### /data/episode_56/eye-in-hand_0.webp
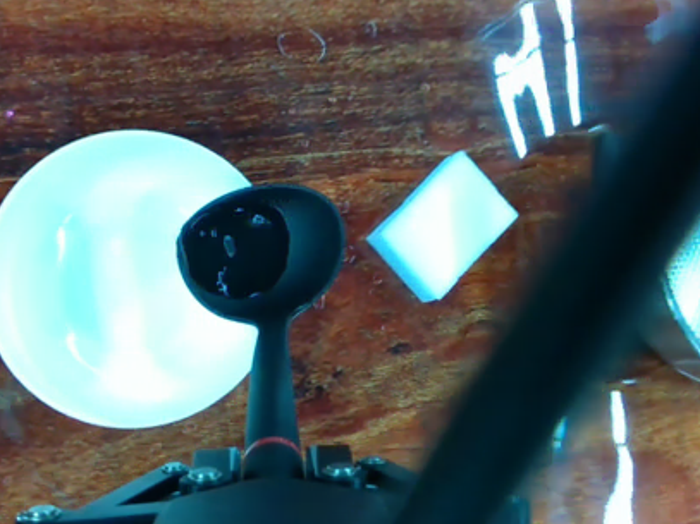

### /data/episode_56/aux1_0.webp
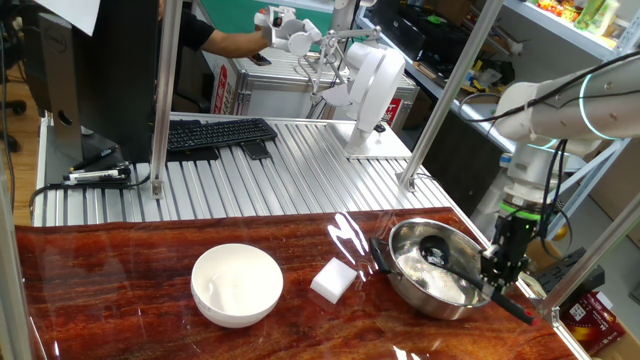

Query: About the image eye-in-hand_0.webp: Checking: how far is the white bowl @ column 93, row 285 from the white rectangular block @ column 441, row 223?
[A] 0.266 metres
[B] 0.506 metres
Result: [A]
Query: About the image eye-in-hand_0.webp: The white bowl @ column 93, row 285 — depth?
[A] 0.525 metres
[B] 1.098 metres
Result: [A]
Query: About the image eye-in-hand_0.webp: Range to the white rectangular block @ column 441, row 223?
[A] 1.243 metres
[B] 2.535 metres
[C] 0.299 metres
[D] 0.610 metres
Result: [D]
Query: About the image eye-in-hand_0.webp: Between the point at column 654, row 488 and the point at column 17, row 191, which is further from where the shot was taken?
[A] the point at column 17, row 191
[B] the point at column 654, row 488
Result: [B]
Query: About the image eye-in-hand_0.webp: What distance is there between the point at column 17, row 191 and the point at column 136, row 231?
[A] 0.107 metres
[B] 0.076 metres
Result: [A]
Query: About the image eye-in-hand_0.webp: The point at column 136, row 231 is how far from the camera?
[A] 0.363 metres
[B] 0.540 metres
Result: [B]
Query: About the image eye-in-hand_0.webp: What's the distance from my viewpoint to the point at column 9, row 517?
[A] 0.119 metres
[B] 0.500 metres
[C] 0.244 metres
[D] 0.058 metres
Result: [B]
